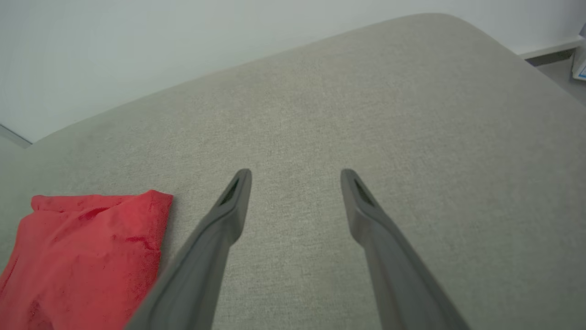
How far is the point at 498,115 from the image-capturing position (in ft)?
0.731

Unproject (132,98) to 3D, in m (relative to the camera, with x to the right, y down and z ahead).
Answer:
(-0.510, -0.203, 0.706)

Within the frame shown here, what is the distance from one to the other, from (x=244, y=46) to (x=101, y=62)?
1.352 ft

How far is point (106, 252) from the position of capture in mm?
207

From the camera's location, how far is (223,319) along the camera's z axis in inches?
7.29

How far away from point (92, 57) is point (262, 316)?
0.801 m

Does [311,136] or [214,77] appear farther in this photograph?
[214,77]

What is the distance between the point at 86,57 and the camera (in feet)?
1.975

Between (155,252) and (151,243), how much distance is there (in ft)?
0.034

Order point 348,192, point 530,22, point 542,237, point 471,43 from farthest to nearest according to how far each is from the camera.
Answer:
point 530,22 → point 471,43 → point 542,237 → point 348,192

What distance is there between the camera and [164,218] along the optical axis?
237mm

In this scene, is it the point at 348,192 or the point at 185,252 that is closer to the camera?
the point at 185,252

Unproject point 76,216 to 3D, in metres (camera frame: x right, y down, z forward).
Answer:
(-0.254, 0.064, 0.254)

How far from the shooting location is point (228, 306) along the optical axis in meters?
0.189

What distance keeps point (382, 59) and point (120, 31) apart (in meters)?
0.648

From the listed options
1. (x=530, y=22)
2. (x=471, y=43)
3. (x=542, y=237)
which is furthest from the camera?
(x=530, y=22)

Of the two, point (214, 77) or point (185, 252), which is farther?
point (214, 77)

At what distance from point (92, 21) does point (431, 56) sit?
760 mm

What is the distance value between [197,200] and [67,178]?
288mm

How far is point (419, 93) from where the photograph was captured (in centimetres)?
26.5

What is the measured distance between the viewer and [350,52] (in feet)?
1.183

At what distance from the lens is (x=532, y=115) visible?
8.42 inches

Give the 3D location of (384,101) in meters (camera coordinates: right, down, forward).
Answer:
(0.111, -0.073, 0.270)
